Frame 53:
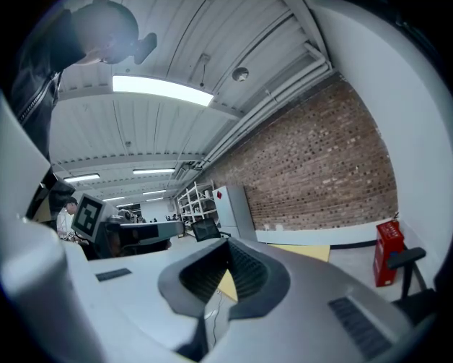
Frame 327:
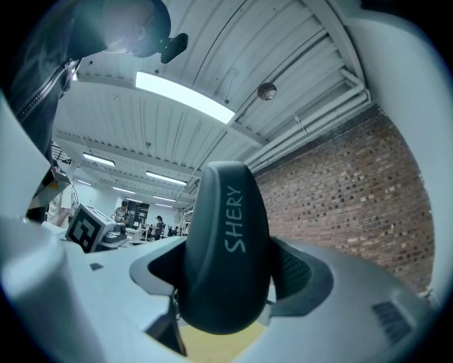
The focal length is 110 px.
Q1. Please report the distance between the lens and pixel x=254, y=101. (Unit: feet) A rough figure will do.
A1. 4 feet

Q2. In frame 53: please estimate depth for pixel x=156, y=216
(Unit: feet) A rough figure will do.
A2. 14 feet

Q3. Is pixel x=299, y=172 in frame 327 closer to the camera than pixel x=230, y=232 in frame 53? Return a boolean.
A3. true

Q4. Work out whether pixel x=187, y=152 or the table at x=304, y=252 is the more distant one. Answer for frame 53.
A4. pixel x=187, y=152

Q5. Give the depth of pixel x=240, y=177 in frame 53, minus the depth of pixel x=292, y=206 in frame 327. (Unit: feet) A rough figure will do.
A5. 4 feet

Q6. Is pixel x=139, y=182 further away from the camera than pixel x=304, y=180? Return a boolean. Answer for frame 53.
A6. true

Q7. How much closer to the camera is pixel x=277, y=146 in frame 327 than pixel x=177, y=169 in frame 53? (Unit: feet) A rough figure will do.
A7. 7 feet

